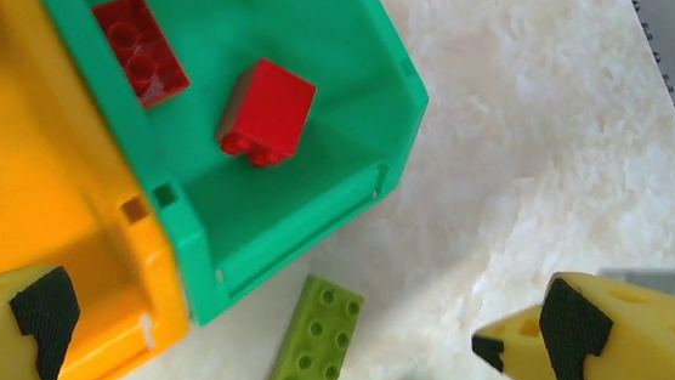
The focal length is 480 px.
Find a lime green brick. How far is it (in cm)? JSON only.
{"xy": [317, 339], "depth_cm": 23.6}
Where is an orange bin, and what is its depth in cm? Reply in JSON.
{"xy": [28, 182], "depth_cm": 20.1}
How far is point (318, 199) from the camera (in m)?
0.214
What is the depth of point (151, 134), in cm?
15.2
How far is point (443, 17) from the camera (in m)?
0.330
